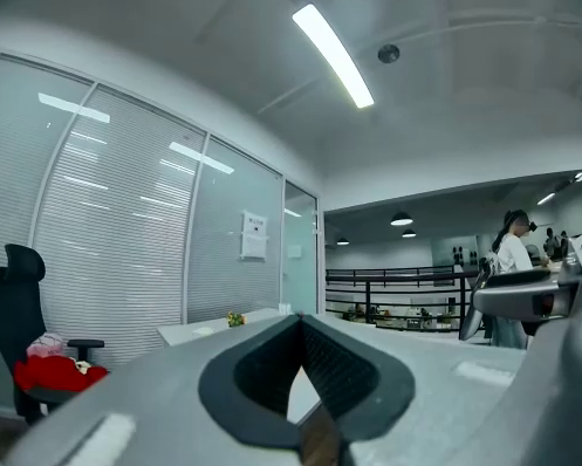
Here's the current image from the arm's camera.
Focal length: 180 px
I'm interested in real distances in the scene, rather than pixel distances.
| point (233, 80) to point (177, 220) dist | 1.8 metres |
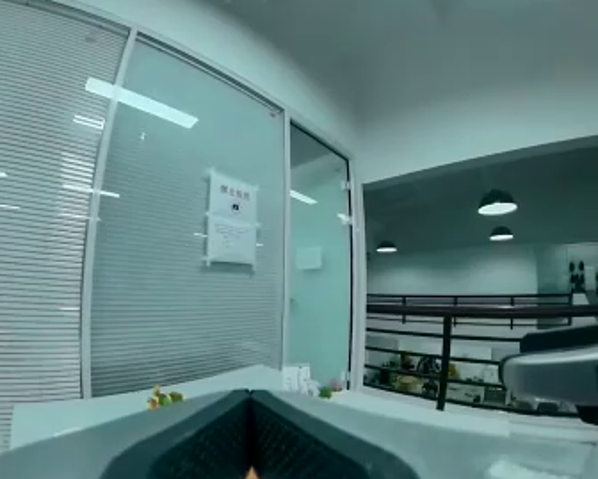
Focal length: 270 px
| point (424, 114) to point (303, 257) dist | 1.6 metres |
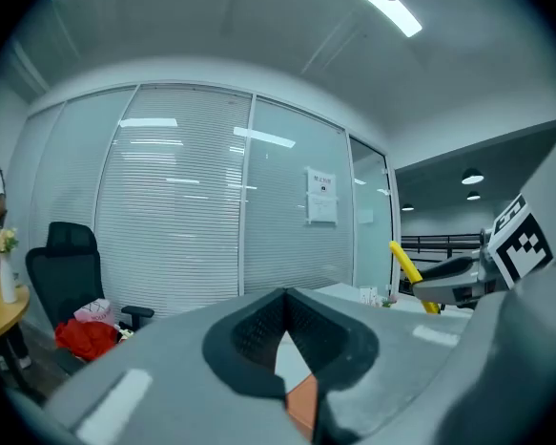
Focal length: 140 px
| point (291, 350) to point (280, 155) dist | 1.2 metres |
